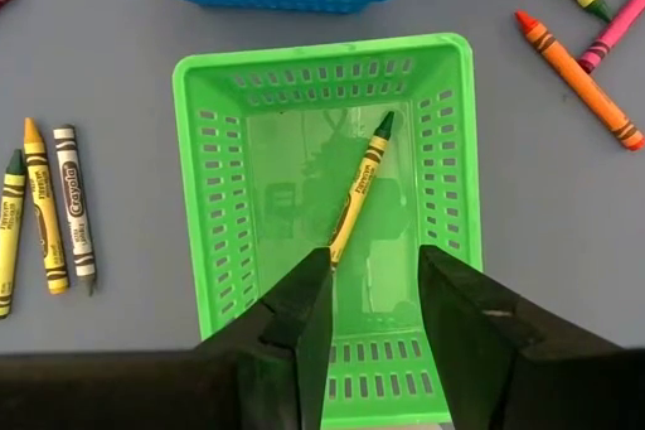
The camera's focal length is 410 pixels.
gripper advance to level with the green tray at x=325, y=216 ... 10.2 centimetres
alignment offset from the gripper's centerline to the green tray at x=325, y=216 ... 1.6 centimetres to the left and 2.6 centimetres down
